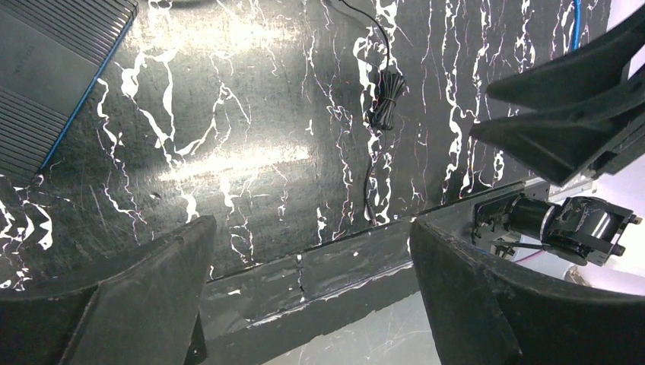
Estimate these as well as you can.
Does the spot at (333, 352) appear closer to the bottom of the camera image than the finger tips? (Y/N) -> Y.
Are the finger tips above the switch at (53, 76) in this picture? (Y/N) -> N.
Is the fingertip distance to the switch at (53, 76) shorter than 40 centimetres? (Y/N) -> Y.
